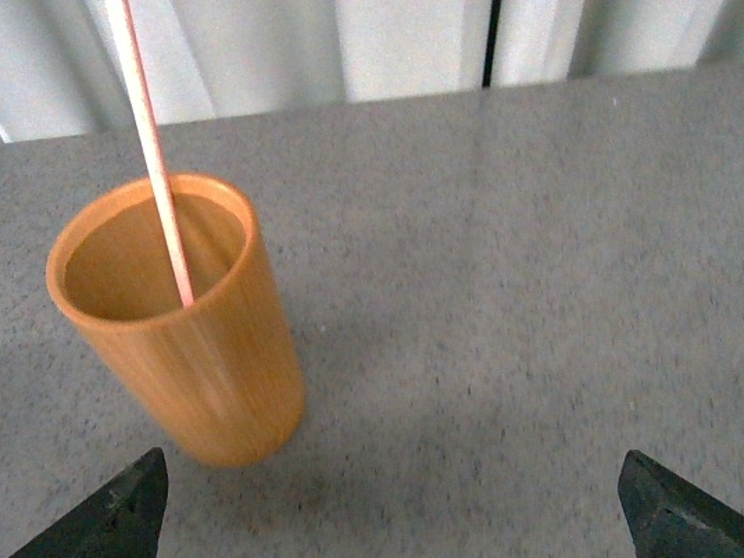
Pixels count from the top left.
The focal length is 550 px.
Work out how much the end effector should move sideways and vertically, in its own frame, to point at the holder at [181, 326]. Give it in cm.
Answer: Left by 6.1 cm, down by 2.1 cm.
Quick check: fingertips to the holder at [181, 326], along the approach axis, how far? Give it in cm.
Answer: Roughly 8.9 cm.
